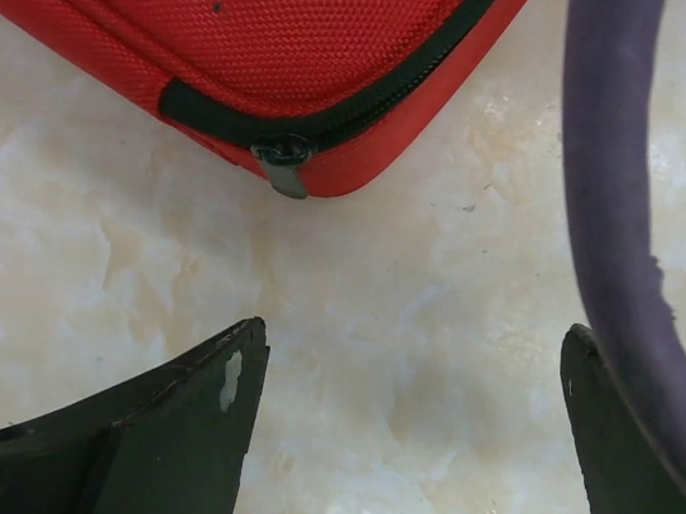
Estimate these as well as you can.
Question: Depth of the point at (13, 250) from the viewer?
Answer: I'd estimate 229 millimeters.

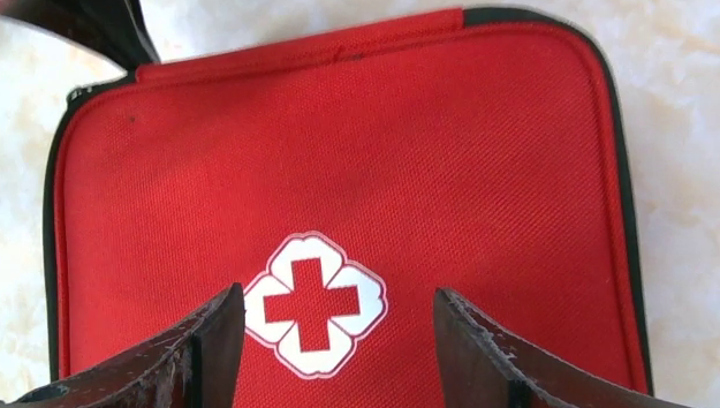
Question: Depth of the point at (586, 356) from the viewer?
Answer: I'd estimate 185 millimeters.

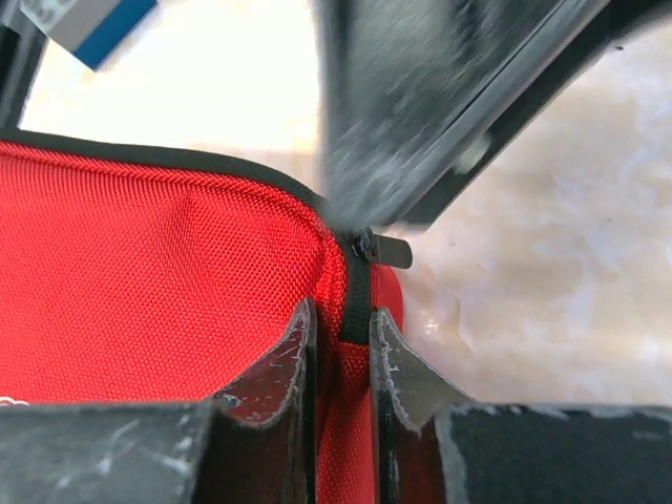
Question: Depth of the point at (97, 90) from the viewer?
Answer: I'd estimate 308 millimeters.

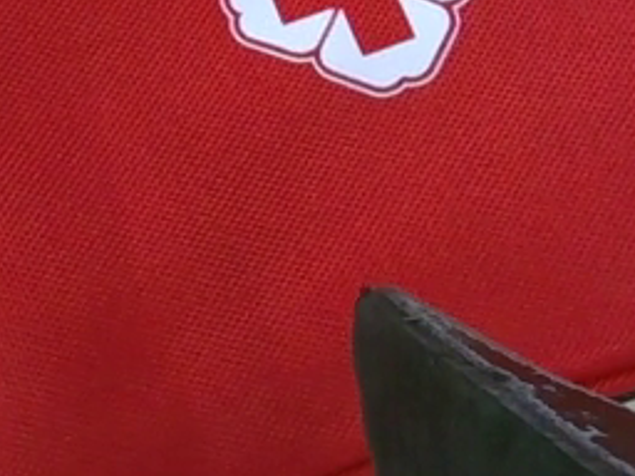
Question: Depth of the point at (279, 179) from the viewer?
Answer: I'd estimate 251 millimeters.

